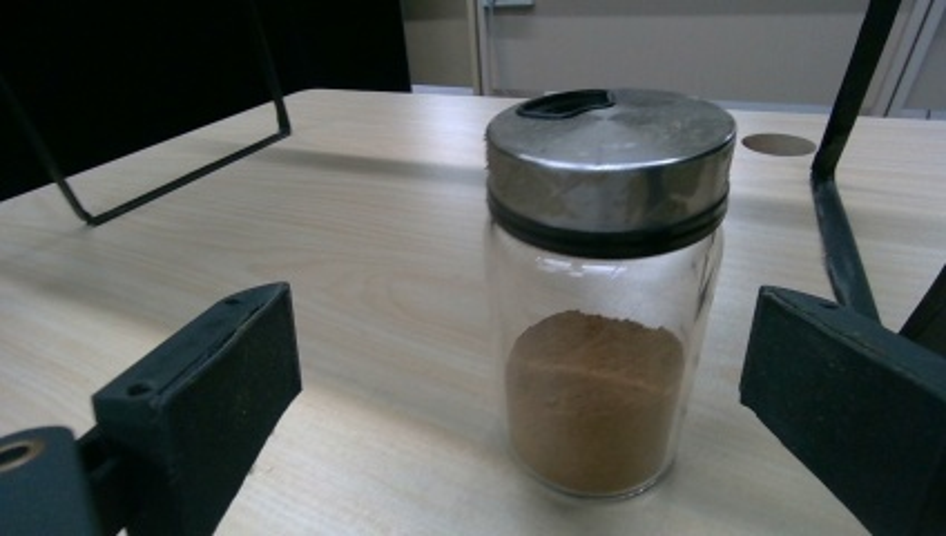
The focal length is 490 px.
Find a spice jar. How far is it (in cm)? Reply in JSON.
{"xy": [610, 161], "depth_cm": 9.1}
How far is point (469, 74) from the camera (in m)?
1.756
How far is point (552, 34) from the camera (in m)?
1.564
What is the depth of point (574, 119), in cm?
11.1
